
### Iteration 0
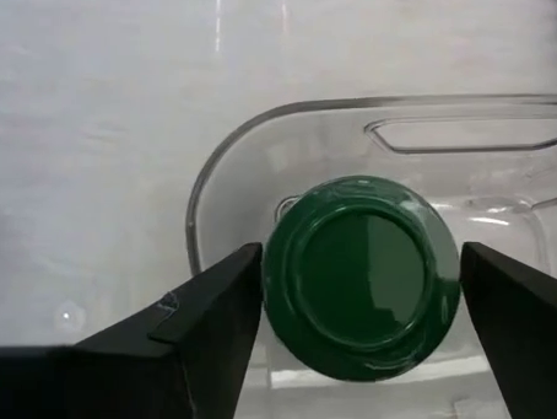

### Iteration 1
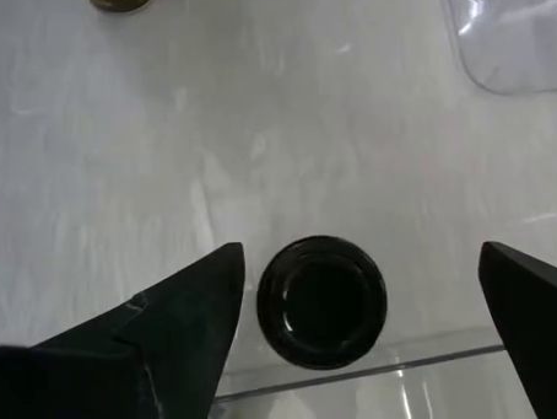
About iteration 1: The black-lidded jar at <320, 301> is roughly 4.5cm across.

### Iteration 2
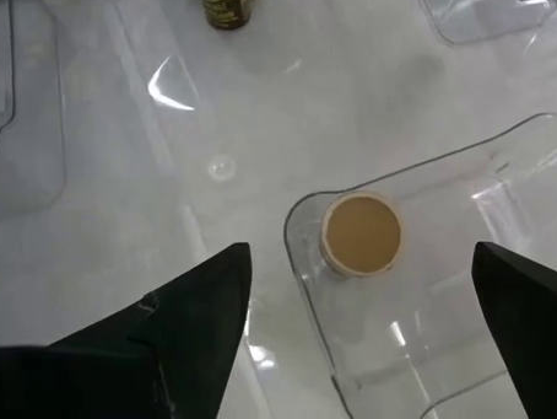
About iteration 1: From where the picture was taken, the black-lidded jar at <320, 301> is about 13.7cm away.
